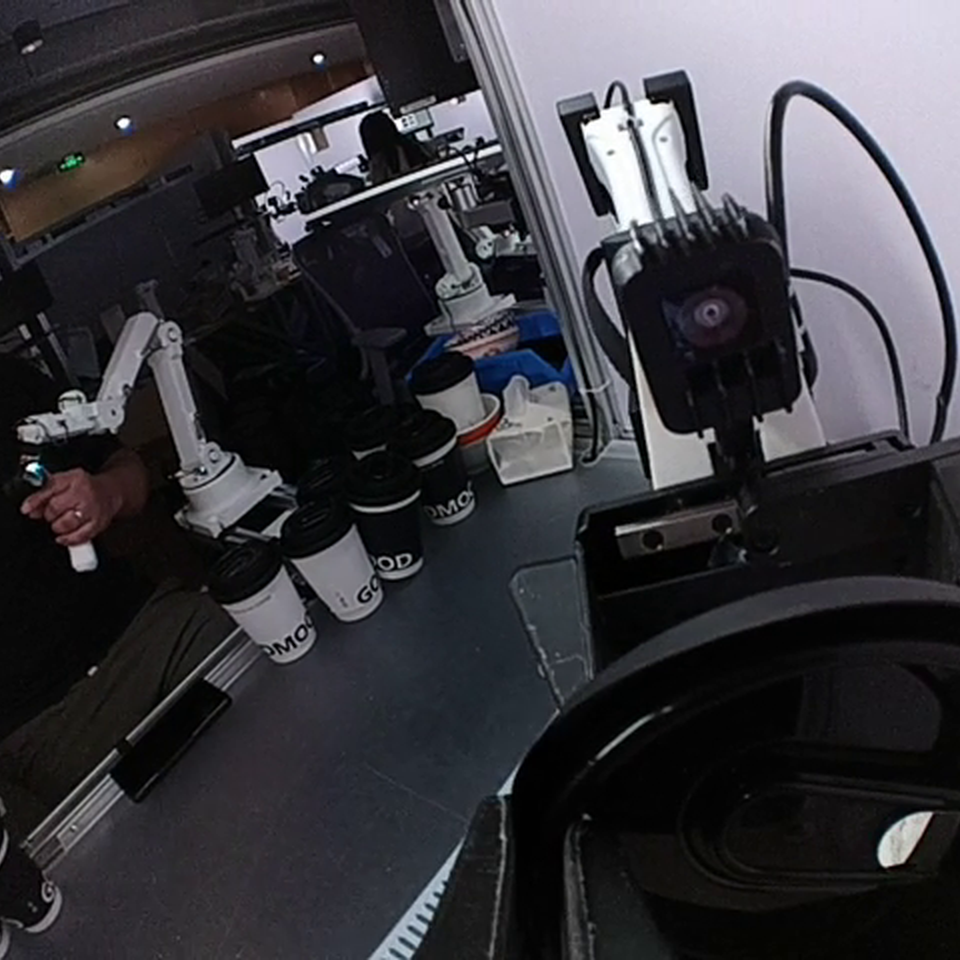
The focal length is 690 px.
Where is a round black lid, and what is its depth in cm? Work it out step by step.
Pixel: (385, 479)
Endpoints: (347, 480), (421, 480)
Apparent size = 421 − 347 = 74 px
Real size ≈ 8.2 cm
Distance = focal length × real size / apparent size = 690 × 8.2 / 74 = 76.5 cm
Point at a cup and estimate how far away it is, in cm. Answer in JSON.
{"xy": [253, 585], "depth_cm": 64.4}
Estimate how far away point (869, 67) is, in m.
0.485
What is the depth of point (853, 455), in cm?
17.7
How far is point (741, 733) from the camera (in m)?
0.083
